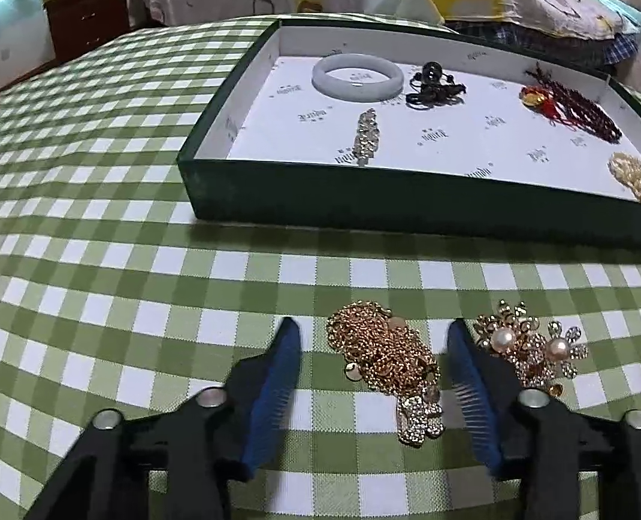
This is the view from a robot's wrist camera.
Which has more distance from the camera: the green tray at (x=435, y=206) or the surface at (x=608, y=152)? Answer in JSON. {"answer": "surface at (x=608, y=152)"}
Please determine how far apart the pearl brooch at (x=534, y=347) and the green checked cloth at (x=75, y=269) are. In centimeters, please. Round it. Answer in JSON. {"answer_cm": 20}
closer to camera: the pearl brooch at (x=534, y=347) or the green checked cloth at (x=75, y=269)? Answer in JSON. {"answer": "pearl brooch"}
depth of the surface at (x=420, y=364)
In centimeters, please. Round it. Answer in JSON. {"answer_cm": 12}
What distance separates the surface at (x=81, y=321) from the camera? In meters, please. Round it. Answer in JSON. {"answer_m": 0.13}
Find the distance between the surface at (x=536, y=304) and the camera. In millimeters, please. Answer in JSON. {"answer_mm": 138}
